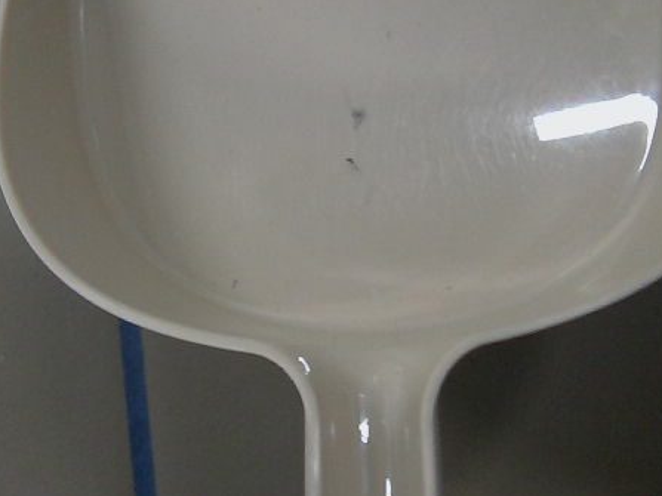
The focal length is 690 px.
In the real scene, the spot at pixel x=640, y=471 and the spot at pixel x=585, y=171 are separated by 0.132 m, point to point.
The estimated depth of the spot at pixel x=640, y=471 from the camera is 0.281 m.
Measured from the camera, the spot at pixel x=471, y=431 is 0.288 m away.
